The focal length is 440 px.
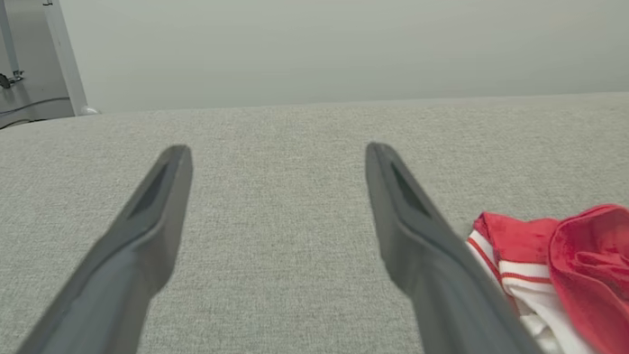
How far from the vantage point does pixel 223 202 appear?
0.32 m

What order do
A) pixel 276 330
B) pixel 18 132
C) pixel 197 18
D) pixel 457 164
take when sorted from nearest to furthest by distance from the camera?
1. pixel 276 330
2. pixel 457 164
3. pixel 18 132
4. pixel 197 18

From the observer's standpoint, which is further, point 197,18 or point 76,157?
point 197,18

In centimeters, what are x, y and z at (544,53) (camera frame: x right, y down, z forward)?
(34.6, -18.7, 68.1)

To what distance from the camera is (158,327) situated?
243 mm

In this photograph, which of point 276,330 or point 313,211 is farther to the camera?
point 313,211

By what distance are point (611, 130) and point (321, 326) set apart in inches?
13.24

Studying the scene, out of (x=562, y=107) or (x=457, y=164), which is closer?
(x=457, y=164)

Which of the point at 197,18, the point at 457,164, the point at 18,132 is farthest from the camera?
the point at 197,18

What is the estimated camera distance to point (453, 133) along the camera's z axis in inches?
16.16

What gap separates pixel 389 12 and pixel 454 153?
1.100 feet

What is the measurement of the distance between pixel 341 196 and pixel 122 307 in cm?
26.7

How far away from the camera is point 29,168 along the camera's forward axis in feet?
1.22

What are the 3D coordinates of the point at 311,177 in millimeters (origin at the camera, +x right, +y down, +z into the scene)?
(-2, 0, 348)

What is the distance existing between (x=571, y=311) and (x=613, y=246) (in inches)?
1.95

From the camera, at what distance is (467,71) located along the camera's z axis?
0.69 metres

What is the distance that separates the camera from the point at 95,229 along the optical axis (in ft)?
0.99

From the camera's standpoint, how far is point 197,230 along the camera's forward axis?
0.982ft

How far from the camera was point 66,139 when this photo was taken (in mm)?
414

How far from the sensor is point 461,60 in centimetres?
68.5

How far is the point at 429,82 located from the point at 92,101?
567 millimetres

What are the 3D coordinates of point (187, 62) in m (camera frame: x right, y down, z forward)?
(-0.201, -0.184, 0.673)

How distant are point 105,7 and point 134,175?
40.2 cm
